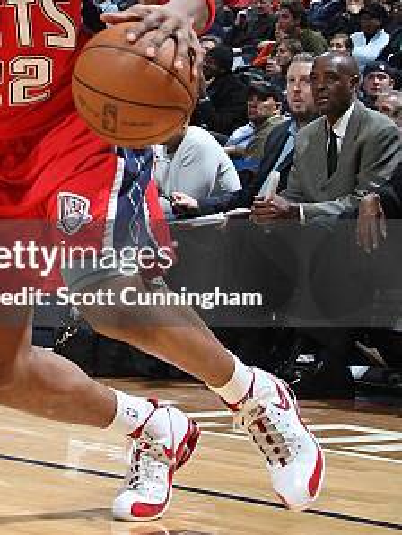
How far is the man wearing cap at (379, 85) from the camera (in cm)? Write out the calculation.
Opposite edges: (377, 61), (377, 109)
Actual span ~ 25.4 cm
Span in pixels = 109 - 61 = 48 px
Focal length ~ 1640 px
Depth = focal length * actual span / span in pixels = 1640 * 25.4 / 48 = 867.8 cm
